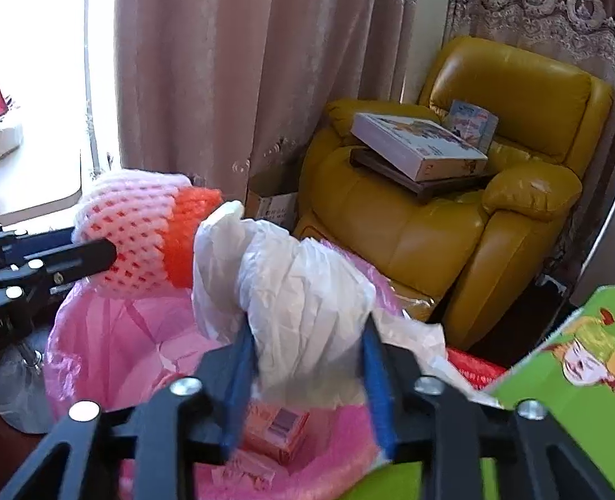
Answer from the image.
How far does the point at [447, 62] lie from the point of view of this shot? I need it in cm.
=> 131.9
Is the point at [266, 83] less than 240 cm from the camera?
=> Yes
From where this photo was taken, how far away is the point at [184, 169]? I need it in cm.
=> 102.5
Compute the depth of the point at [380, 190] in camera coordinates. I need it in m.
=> 0.988
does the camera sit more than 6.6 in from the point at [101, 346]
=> Yes
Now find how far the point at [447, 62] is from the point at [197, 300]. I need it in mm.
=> 1617
